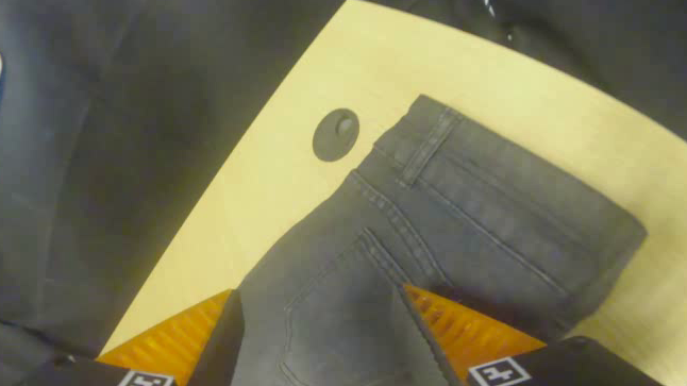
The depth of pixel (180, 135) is 471 millimetres.
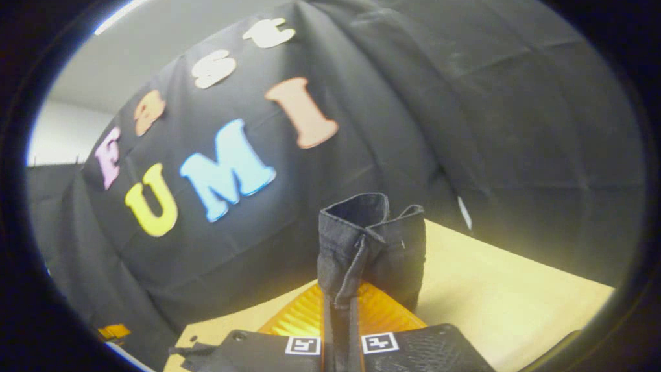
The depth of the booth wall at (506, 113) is 335 millimetres.
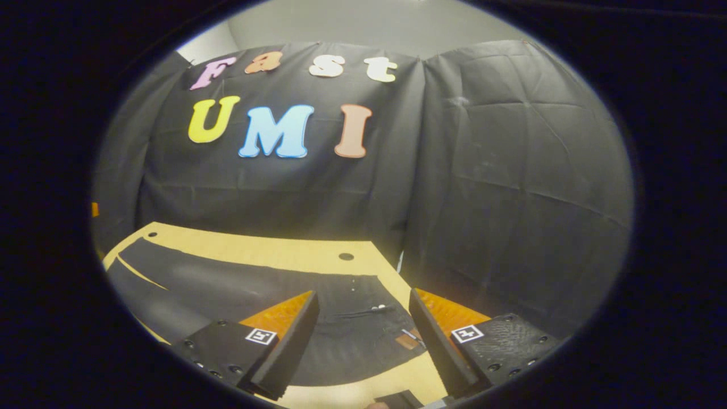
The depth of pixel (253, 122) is 568 millimetres.
